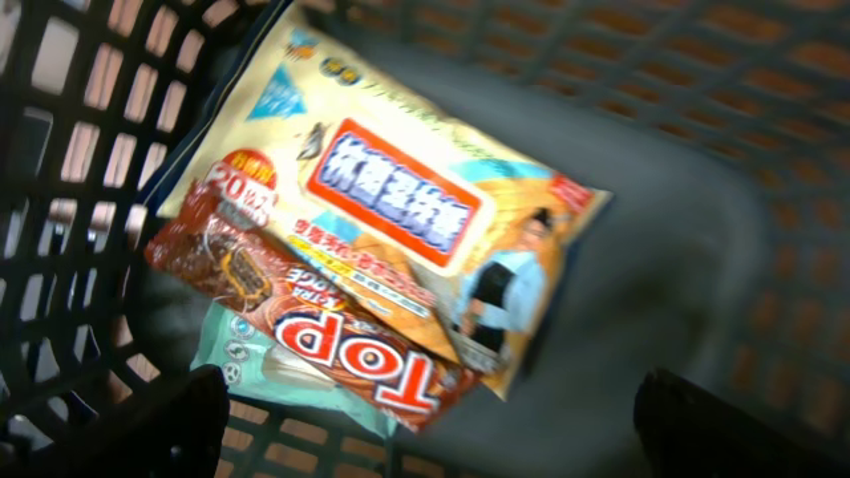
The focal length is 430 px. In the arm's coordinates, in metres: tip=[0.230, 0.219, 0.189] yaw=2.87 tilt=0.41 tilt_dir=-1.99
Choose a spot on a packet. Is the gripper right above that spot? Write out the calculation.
Packet: pixel (429, 218)
Going straight down, the gripper lands at: (409, 293)
Error right in the picture ≈ 0.010 m
Error up in the picture ≈ 0.038 m
Picture right, in the arm's axes = (cos(yaw), sin(yaw)) = (cos(2.87), sin(2.87)) = (-0.963, 0.268)
Picture up, in the arm's axes = (-sin(yaw), cos(yaw)) = (-0.268, -0.963)
Move = error right * picture right + error up * picture up = 0.010 * (-0.963, 0.268) + 0.038 * (-0.268, -0.963) = (-0.020, -0.034) m
Target = tip + move = (0.230, 0.219) + (-0.020, -0.034) = (0.210, 0.185) m
Length of the move = sqrt((-0.020)^2 + (-0.034)^2) = 0.039 m
Lined up (within 0.02 m)? 0.039 >= 0.02, so no
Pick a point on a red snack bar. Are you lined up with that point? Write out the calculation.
Red snack bar: pixel (210, 247)
Going straight down, the gripper lands at: (409, 293)
Error right in the picture ≈ -0.097 m
Error up in the picture ≈ 0.023 m
Picture right, in the arm's axes = (cos(yaw), sin(yaw)) = (cos(2.87), sin(2.87)) = (-0.963, 0.268)
Picture up, in the arm's axes = (-sin(yaw), cos(yaw)) = (-0.268, -0.963)
Move = error right * picture right + error up * picture up = -0.097 * (-0.963, 0.268) + 0.023 * (-0.268, -0.963) = (0.087, -0.048) m
Target = tip + move = (0.230, 0.219) + (0.087, -0.048) = (0.317, 0.171) m
Length of the move = sqrt(0.087^2 + (-0.048)^2) = 0.099 m
Lined up (within 0.02 m)? 0.099 >= 0.02, so no
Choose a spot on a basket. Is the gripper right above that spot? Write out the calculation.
Basket: pixel (674, 98)
Going straight down, the gripper lands at: (409, 293)
Error right in the picture ≈ 0.129 m
Error up in the picture ≈ 0.098 m
Picture right, in the arm's axes = (cos(yaw), sin(yaw)) = (cos(2.87), sin(2.87)) = (-0.963, 0.268)
Picture up, in the arm's axes = (-sin(yaw), cos(yaw)) = (-0.268, -0.963)
Move = error right * picture right + error up * picture up = 0.129 * (-0.963, 0.268) + 0.098 * (-0.268, -0.963) = (-0.150, -0.060) m
Target = tip + move = (0.230, 0.219) + (-0.150, -0.060) = (0.080, 0.159) m
Length of the move = sqrt((-0.150)^2 + (-0.060)^2) = 0.162 m
Lined up (within 0.02 m)? 0.162 >= 0.02, so no
